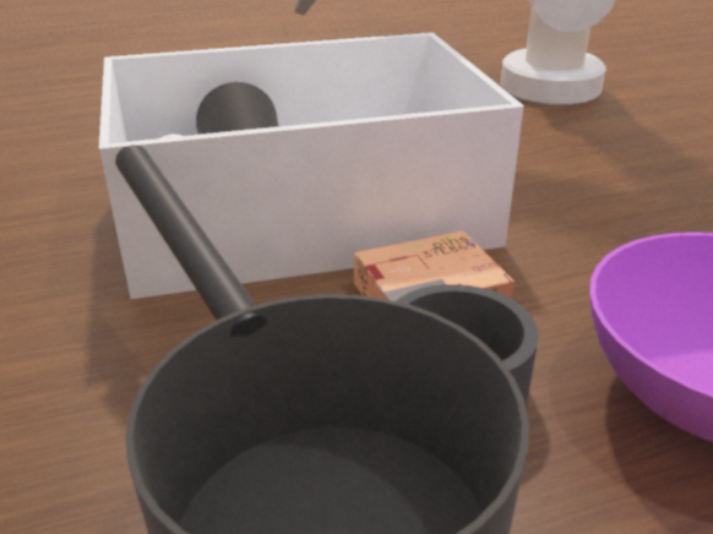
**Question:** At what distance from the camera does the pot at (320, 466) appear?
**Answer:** 41.1 cm.

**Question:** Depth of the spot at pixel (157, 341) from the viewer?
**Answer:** 51.3 cm.

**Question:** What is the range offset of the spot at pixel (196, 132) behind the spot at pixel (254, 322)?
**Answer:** 32.1 cm.

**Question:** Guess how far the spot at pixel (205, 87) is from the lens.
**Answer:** 68.4 cm.

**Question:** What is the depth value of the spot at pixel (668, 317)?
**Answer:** 50.7 cm.

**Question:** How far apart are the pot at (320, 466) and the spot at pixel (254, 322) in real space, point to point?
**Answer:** 9.2 cm.

